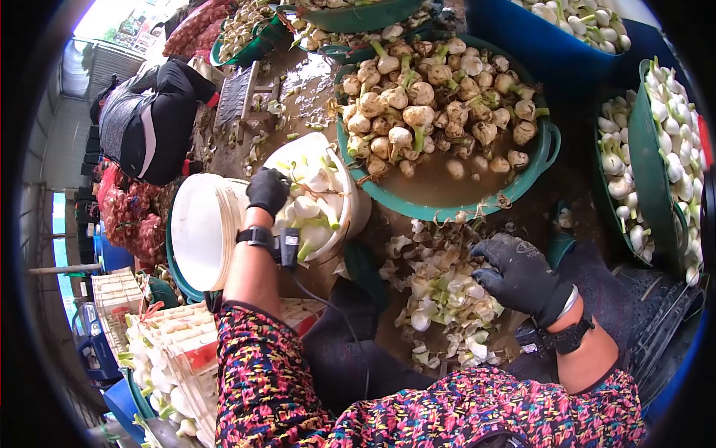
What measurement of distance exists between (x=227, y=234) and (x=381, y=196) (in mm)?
361

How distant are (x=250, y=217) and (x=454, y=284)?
0.509 m

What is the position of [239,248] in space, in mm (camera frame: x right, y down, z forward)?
(-198, 40, 308)

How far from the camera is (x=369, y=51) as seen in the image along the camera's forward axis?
1.816 feet

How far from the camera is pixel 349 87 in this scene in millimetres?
509

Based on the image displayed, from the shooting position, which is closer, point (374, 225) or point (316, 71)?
point (374, 225)

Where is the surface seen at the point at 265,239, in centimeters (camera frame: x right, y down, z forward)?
(-16.0, 2.6, 32.6)

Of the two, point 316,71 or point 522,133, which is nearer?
point 522,133

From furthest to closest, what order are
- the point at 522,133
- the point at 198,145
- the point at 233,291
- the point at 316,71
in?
the point at 198,145 > the point at 316,71 > the point at 522,133 > the point at 233,291

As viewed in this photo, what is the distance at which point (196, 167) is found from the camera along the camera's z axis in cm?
86.5

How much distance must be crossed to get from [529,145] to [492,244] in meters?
0.394

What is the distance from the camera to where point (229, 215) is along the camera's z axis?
450 mm

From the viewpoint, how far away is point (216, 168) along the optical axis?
965mm

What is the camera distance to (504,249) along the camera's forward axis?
0.233m

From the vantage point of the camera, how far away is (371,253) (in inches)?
27.57

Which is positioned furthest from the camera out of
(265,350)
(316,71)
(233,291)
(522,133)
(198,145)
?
(198,145)

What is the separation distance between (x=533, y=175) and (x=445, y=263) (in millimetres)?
321

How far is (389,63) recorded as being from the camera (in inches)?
18.48

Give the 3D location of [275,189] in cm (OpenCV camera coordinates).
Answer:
(-17.1, -6.0, 38.8)

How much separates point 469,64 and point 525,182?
31.3 cm

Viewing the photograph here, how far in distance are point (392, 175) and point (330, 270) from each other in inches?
15.63

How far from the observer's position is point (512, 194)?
0.427 metres
